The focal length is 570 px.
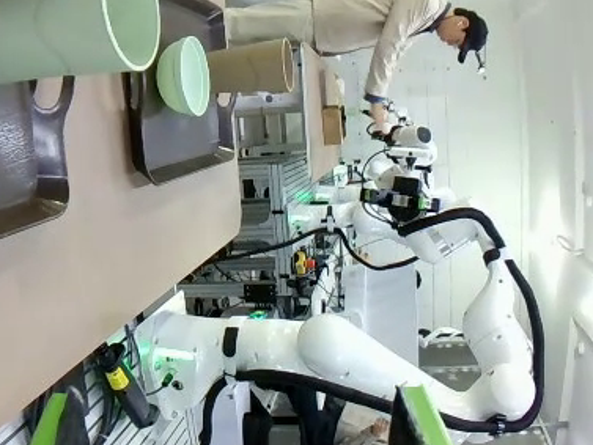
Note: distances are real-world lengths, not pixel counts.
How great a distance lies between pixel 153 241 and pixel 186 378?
37.7 centimetres

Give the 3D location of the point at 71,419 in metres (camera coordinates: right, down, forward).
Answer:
(-0.053, 0.046, 0.123)

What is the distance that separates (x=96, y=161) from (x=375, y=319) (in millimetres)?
2286

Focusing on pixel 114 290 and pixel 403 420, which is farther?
pixel 114 290

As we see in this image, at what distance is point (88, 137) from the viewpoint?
603 millimetres

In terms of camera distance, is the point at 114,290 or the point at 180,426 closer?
the point at 114,290

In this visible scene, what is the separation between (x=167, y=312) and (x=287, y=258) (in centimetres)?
148.0

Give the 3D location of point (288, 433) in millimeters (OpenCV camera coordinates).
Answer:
(-46, 1350, 3499)

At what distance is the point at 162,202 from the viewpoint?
80.3cm

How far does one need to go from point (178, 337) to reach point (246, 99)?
5.324ft

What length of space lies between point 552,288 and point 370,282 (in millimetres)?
2426

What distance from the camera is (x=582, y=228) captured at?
3.702 m

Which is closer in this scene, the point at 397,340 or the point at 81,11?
the point at 81,11

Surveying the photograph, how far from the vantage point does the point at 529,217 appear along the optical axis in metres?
4.955

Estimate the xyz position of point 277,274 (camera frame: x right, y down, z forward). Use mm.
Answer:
(-84, 233, 2558)

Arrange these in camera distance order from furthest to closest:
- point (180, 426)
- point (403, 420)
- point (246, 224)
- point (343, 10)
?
point (246, 224), point (343, 10), point (180, 426), point (403, 420)

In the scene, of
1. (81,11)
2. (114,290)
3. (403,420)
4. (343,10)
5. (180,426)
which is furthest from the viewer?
(343,10)

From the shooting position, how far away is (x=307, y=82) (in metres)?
2.366

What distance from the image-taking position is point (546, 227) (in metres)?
4.499

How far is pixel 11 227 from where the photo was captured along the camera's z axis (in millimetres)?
430

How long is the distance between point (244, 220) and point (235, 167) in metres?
1.492

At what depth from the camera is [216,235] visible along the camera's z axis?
1.026 metres

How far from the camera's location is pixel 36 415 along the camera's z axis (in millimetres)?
658
